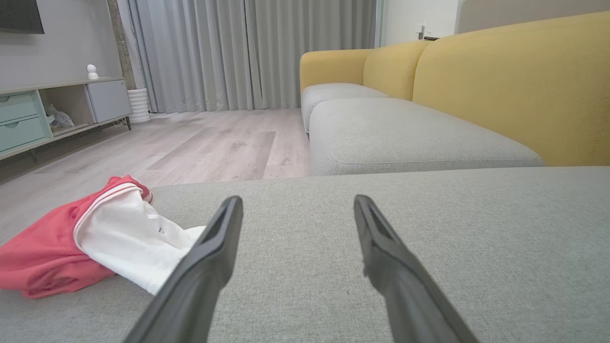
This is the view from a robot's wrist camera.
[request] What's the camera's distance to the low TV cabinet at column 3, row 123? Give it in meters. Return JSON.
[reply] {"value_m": 1.5}
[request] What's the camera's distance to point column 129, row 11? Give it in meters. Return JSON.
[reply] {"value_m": 3.3}
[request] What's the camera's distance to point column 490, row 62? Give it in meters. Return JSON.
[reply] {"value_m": 1.0}
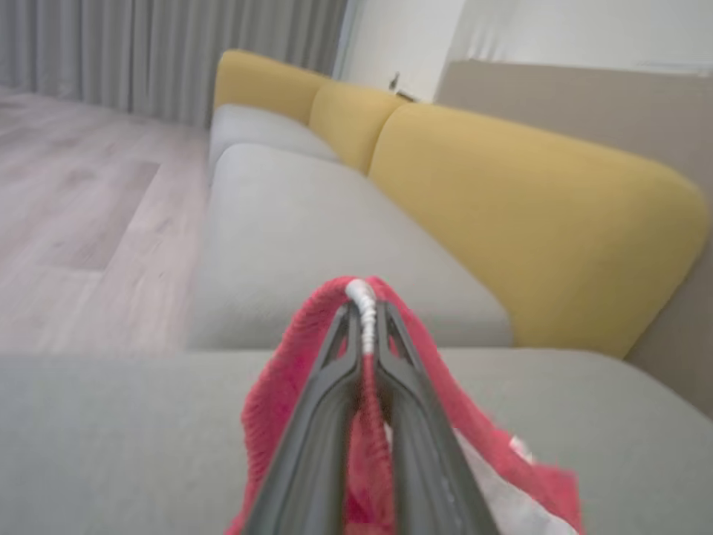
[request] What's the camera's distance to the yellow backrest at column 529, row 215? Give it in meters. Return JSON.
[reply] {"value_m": 0.8}
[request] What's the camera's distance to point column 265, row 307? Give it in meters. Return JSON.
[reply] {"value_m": 0.5}
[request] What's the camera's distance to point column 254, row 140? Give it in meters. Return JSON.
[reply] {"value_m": 1.5}
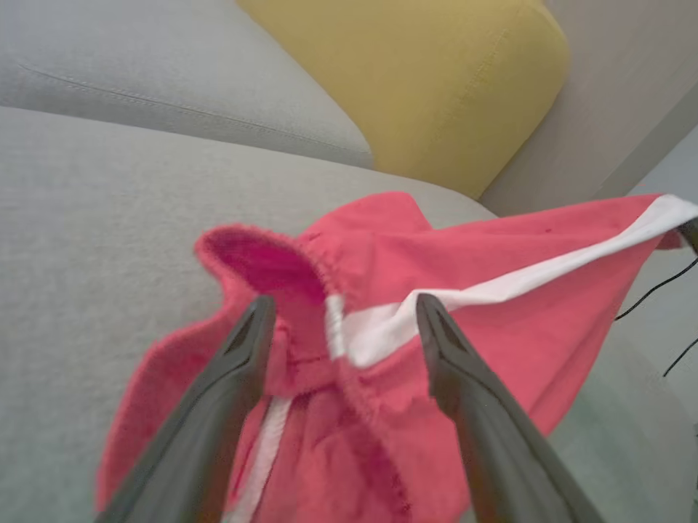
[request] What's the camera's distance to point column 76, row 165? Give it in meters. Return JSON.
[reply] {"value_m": 0.2}
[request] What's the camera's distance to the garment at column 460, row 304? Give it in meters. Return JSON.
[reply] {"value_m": 0.2}
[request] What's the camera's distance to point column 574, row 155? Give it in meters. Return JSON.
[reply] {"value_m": 0.8}
